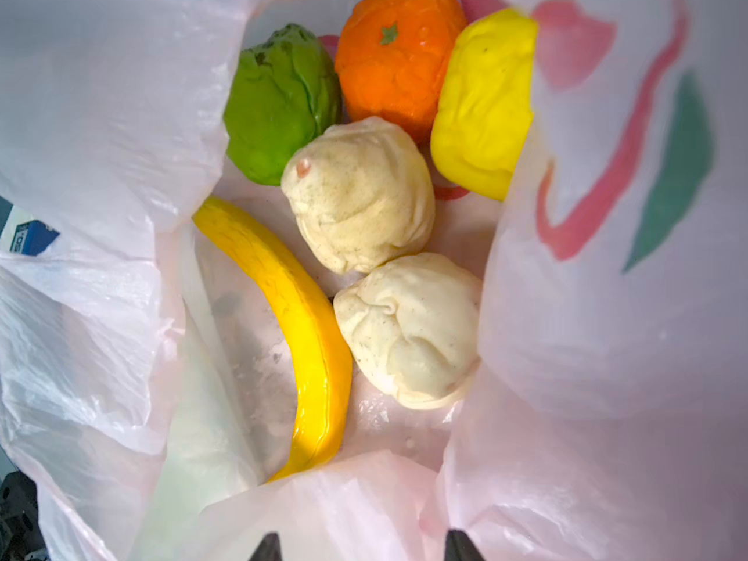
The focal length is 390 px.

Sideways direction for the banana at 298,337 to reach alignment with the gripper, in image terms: right.
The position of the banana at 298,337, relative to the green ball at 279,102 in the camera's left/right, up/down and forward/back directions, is 0.6 cm to the right, 10.5 cm down and 2.1 cm forward.
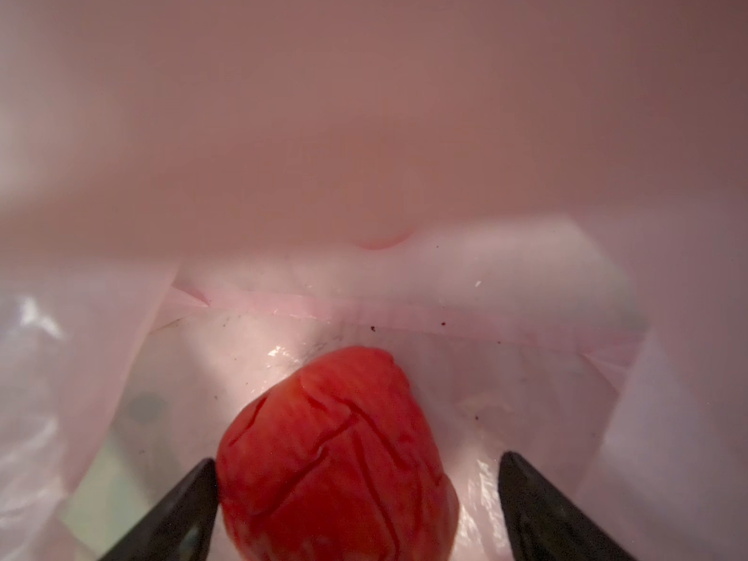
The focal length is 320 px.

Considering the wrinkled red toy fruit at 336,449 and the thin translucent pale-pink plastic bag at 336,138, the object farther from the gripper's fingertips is the thin translucent pale-pink plastic bag.
